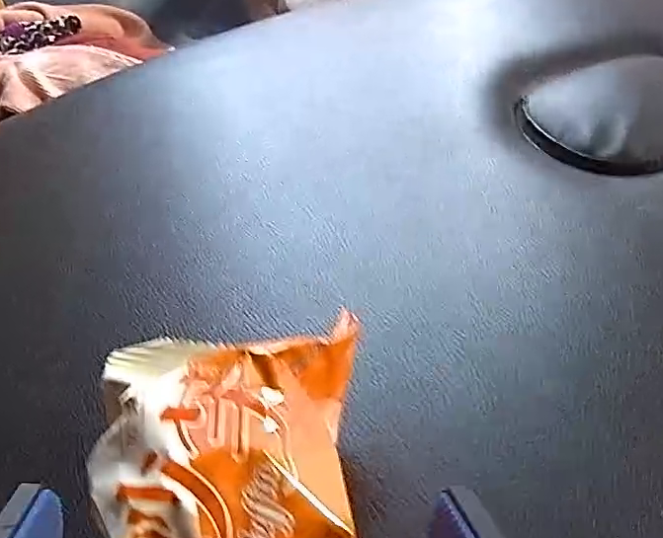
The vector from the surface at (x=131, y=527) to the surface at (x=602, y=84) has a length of fourteen inches.
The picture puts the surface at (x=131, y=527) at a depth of five inches.
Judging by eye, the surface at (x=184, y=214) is twelve inches from the camera.
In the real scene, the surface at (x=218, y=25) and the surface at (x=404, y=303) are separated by thirty-four inches, point to point.
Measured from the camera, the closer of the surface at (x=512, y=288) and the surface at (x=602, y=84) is the surface at (x=512, y=288).
